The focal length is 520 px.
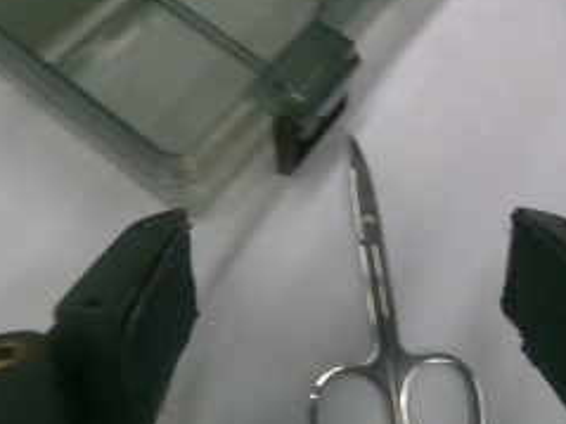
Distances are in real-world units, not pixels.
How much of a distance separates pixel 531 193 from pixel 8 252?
14.1 cm

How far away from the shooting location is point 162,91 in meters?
0.143

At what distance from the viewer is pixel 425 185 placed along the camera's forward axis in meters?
0.144

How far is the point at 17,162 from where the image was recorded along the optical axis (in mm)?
133

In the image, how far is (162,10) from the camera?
15.0 centimetres

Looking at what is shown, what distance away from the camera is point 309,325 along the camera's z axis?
0.129 metres

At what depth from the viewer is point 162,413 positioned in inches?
4.70

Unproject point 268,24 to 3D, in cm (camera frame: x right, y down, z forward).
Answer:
(-0.4, -5.6, 15.3)

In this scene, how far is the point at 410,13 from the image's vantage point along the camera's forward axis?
0.162m

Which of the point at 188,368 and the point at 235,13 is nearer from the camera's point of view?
the point at 188,368

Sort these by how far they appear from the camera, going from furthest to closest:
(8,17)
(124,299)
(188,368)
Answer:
(8,17)
(188,368)
(124,299)

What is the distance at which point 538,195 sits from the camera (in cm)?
14.7

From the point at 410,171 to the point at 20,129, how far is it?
0.347ft

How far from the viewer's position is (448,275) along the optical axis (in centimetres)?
13.6

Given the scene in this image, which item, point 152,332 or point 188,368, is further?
point 188,368

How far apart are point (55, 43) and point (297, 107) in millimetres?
76

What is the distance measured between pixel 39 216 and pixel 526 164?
0.135 m

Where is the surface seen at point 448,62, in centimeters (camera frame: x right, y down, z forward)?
(5.2, -4.7, 15.8)

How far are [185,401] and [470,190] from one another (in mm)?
94

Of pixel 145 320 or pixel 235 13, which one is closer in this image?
pixel 145 320

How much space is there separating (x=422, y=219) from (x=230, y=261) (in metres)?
0.054

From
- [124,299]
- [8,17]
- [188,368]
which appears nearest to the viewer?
[124,299]

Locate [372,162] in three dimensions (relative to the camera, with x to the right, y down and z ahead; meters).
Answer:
(0.025, -0.014, 0.144)
